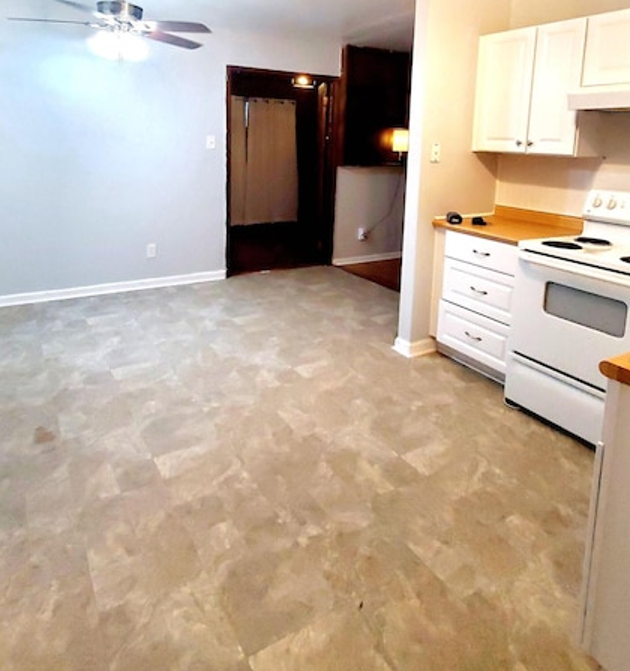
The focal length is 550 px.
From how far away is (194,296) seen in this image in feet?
16.0

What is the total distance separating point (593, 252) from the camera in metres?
2.69

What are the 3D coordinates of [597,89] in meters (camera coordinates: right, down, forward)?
(1.42, -1.25, 2.78)

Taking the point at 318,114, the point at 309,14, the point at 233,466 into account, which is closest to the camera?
the point at 233,466

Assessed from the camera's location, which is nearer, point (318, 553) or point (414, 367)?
point (318, 553)

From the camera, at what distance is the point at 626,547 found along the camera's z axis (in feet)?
4.31

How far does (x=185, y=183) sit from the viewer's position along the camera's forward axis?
16.5 ft

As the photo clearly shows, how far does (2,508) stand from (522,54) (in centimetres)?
346

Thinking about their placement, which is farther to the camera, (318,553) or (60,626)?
(318,553)

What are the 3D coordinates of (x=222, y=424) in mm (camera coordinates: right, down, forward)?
(-472, 444, 2805)

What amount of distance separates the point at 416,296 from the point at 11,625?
2786 millimetres

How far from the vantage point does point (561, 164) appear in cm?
339

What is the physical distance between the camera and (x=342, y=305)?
4.74 meters

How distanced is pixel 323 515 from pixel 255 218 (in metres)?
5.95

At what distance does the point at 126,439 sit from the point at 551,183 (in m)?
2.92

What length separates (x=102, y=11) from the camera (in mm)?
3371

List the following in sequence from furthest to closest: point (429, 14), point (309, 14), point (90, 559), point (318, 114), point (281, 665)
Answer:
point (318, 114)
point (309, 14)
point (429, 14)
point (90, 559)
point (281, 665)

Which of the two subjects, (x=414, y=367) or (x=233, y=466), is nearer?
(x=233, y=466)

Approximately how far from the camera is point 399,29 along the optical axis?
4.76 m

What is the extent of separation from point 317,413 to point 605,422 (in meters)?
1.76

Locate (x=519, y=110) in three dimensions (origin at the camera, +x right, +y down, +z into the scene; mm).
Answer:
(1195, -1323, 3214)

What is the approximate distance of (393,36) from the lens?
5109mm

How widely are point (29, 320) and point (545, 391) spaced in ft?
12.0
